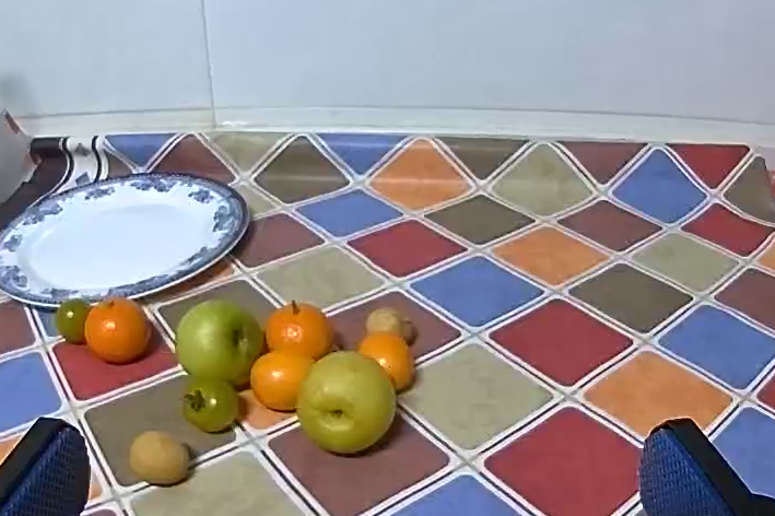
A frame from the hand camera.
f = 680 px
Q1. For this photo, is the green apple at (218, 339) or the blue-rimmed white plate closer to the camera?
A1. the green apple

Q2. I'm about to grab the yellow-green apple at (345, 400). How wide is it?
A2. 4.7 cm

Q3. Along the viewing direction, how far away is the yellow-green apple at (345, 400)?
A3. 31.0 cm

